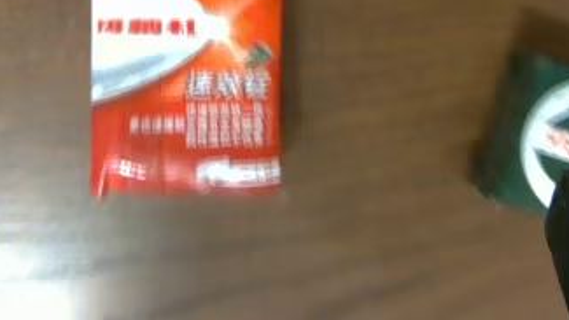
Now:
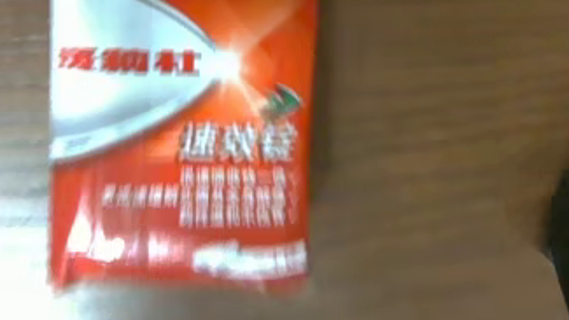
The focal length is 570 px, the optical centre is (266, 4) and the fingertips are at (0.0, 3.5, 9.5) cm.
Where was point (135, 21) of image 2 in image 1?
out of view
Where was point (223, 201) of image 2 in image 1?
[217, 128]
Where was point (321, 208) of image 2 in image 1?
[294, 151]
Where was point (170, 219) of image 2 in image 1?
[180, 142]
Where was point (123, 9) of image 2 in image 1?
out of view
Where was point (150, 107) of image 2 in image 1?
[163, 60]
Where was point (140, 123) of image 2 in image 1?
[157, 71]
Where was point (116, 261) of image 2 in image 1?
[140, 176]
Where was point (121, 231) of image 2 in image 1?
[144, 153]
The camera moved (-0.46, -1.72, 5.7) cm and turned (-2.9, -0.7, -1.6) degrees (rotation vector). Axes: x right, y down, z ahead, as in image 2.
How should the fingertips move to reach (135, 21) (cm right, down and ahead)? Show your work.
Match in image 1: out of view, so can't triangulate
Estimated depth ~ 14.0 cm
Right of the camera = (x - centre x) * depth / focal length = (135 - 266) * 14.0 / 570 = -3.2 cm
Down from the camera = (y - centre y) * depth / focal length = (21 - 4) * 14.0 / 570 = 0.4 cm
From the fingertips = (right, down, depth) - fingertips = (-3.2, 0.4, 14.0) - (0.0, 3.5, 9.5) = (-3.2, -3.1, 4.5) cm
Is that point where the fingertips would close? no
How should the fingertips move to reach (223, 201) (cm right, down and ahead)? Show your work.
Match in image 1: (217, 128)
Lens distortion: small
With the camera's turn undone = (217, 128) rotated by (2.9, 0.7, 1.6) degrees = (221, 97)
Disparity in y = 97 - 201 = -104 px
Pixels from centre = 97 - 4 = 93 px
Depth = (focal length * move down - pixels from centre * move ahead) / disparity = (570 * (-1.72) - 93 * 5.7) / (-104) = (-980.4 - 530.1) / (-104) = -1510.5 / (-104) = 14.5 cm
Right of the camera = (x - centre x) * depth / focal length = (223 - 266) * 14.5 / 570 = -1.1 cm
Down from the camera = (y - centre y) * depth / focal length = (201 - 4) * 14.5 / 570 = 5.0 cm
From the fingertips = (right, down, depth) - fingertips = (-1.1, 5.0, 14.5) - (0.0, 3.5, 9.5) = (-1.1, 1.5, 5.0) cm
Is that point where the fingertips would close? no
